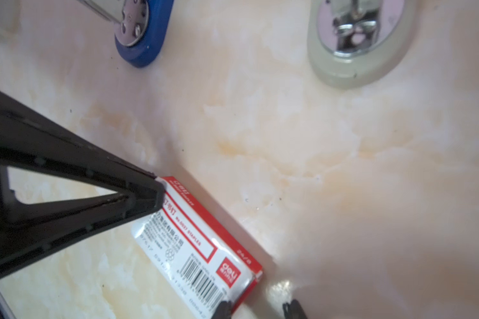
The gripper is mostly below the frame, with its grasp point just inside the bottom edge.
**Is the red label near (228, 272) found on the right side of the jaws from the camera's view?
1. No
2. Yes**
1.

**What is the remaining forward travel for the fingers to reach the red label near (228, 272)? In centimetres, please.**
1.1 centimetres

